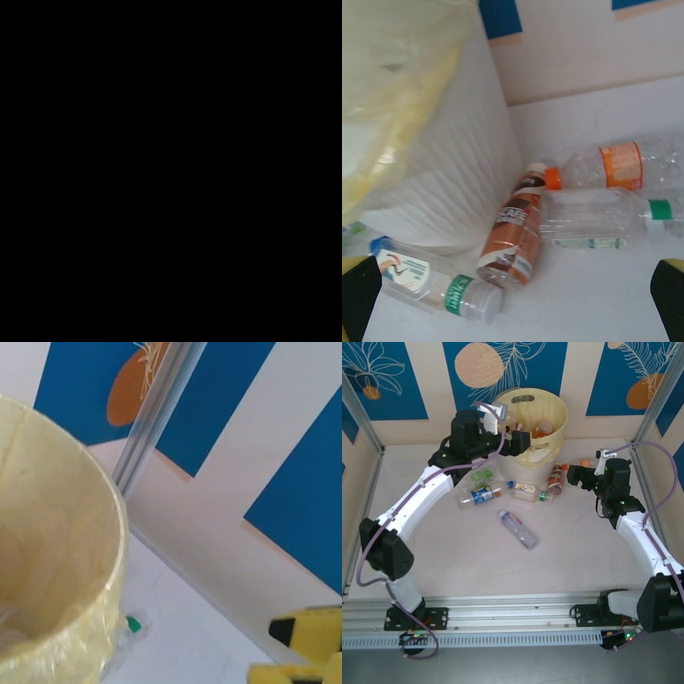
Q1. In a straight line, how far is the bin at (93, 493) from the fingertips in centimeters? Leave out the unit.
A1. 21.2

